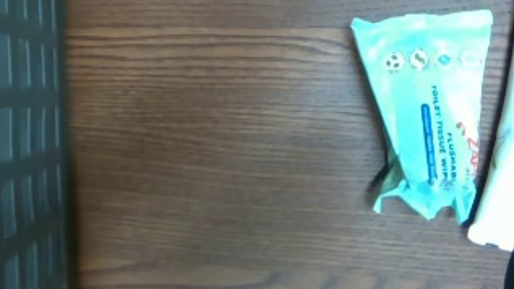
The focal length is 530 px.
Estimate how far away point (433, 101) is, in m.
0.31
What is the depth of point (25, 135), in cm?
28.3
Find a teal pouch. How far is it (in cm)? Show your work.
Position in the image: (420, 51)
Edges: (421, 16), (435, 215)
Size in the image = √((435 - 421)² + (215 - 16)²) = 199 px
Actual size ≈ 12.1 cm
Distance = focal length × actual size / size in the image = 530 × 12.1 / 199 = 32.2 cm
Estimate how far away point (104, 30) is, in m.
0.38
